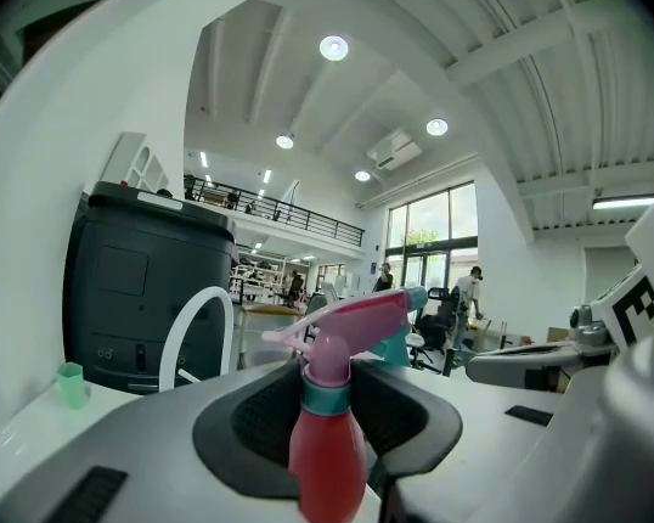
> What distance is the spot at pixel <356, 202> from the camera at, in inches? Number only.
282.2
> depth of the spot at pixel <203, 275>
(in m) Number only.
0.522
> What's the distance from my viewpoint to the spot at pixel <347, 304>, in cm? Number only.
9.4
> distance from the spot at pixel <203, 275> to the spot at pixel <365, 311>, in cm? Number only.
59.8
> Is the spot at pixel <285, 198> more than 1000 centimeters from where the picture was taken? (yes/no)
no
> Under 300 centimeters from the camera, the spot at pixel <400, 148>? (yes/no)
no
